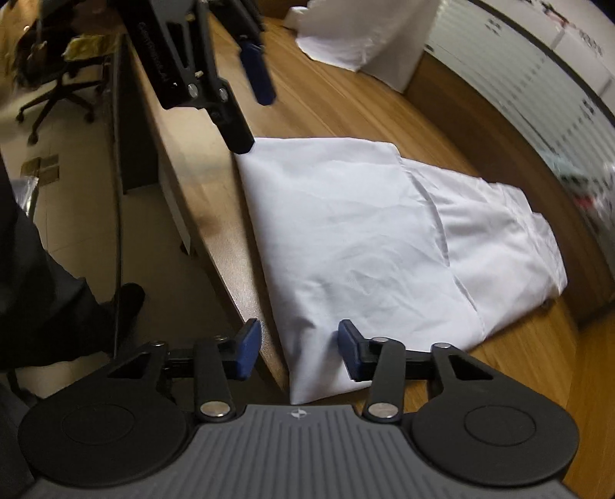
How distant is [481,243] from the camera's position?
26.0 centimetres

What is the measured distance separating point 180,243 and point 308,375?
94.9 cm

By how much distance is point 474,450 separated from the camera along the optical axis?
40mm

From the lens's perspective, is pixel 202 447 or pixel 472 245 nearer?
pixel 202 447

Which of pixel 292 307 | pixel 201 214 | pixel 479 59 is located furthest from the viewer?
pixel 479 59

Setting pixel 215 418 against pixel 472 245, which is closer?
pixel 215 418

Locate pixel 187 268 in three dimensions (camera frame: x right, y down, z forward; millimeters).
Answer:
(-414, 24, 924)

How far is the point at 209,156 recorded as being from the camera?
0.24 m

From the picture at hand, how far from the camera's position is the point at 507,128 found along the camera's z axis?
1.247 feet

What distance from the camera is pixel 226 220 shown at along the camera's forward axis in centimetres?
21.2

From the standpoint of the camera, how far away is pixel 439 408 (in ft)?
0.18

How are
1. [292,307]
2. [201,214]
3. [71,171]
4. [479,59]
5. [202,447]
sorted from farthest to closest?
[71,171]
[479,59]
[201,214]
[292,307]
[202,447]

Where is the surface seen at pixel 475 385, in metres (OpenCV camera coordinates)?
(0.044, 0.033, 0.061)

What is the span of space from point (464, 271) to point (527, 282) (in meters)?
0.10

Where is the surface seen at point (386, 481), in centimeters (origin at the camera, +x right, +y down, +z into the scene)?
(1.3, 3.7, 3.7)

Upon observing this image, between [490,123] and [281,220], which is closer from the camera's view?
[281,220]

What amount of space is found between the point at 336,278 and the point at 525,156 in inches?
17.84

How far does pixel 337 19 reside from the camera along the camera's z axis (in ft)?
1.57

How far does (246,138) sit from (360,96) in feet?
1.20

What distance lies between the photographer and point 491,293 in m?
0.23

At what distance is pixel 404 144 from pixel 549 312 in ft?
1.18

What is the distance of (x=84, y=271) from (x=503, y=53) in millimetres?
1313

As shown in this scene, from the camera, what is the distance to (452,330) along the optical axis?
193mm
